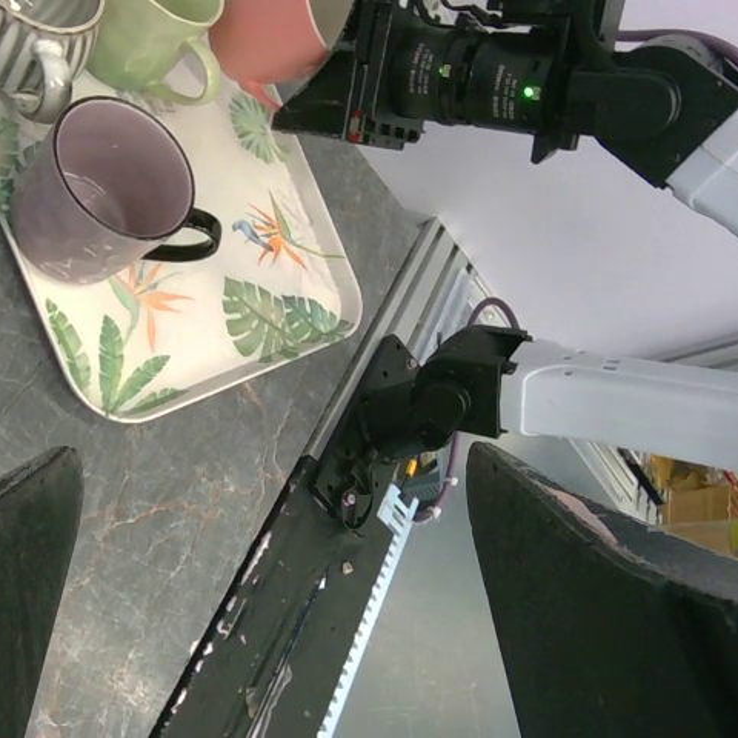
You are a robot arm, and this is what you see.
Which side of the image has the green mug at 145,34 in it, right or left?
Left

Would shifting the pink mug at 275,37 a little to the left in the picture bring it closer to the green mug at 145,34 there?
Yes

